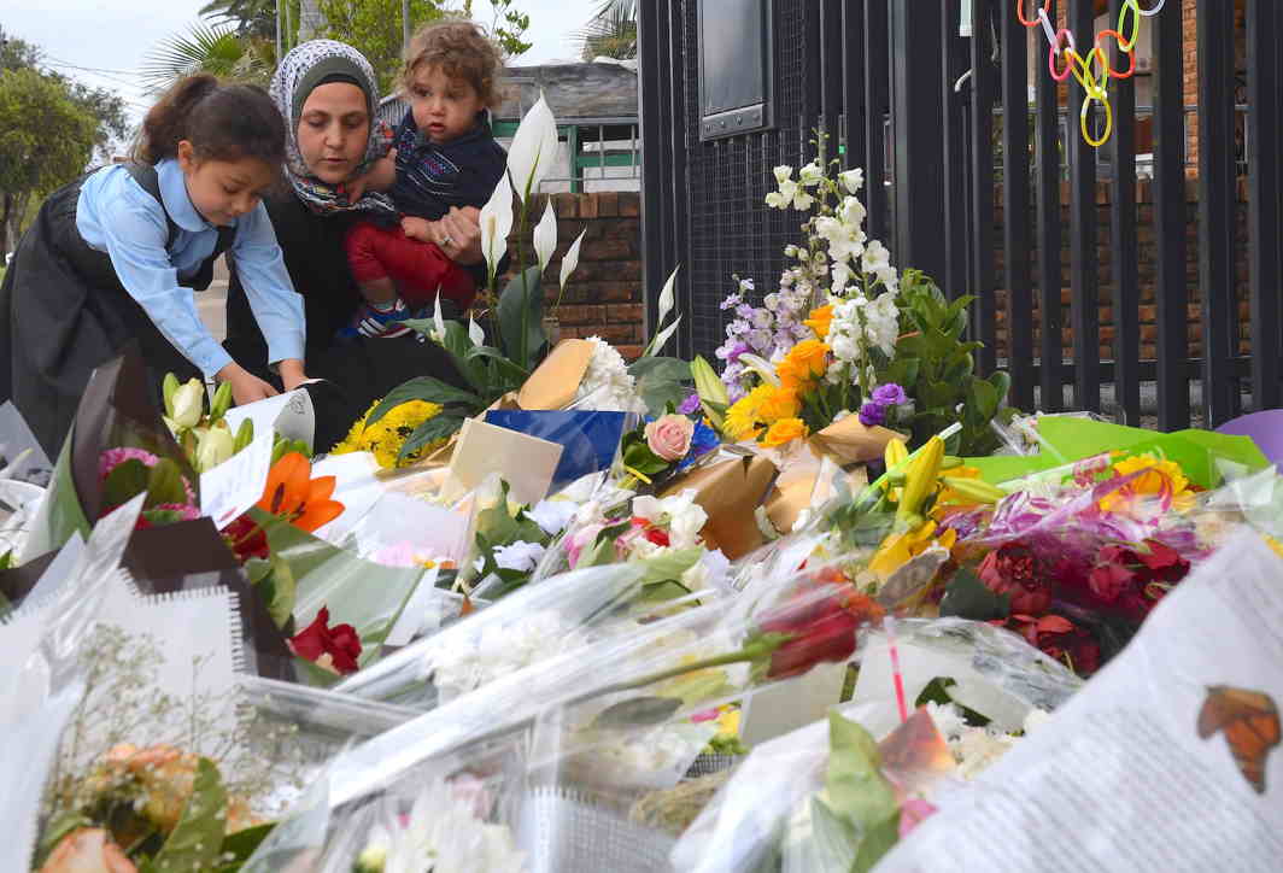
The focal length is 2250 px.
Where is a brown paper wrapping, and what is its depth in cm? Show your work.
Position in the image: (730, 501)
Opposite edges: (728, 458), (733, 560)
Size in the image = sqrt((733 - 728)^2 + (560 - 458)^2) = 102 px
True size ≈ 13.7 cm
Depth = focal length * true size / size in the image = 2250 * 13.7 / 102 = 302.2 cm
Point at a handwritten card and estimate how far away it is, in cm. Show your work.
Position in the image: (503, 461)
Opposite edges: (455, 455), (556, 469)
Size in the image = sqrt((556 - 455)^2 + (469 - 455)^2) = 102 px
True size ≈ 14.2 cm
Depth = focal length * true size / size in the image = 2250 * 14.2 / 102 = 313.2 cm
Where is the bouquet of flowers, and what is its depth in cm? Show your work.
Position in the image: (848, 338)
Opposite edges: (766, 199), (956, 451)
Size in the image = sqrt((956 - 766)^2 + (451 - 199)^2) = 316 px
True size ≈ 48.7 cm
Depth = focal length * true size / size in the image = 2250 * 48.7 / 316 = 346.8 cm
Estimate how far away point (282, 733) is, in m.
2.00
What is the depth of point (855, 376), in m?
3.47
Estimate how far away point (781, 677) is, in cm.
206.8
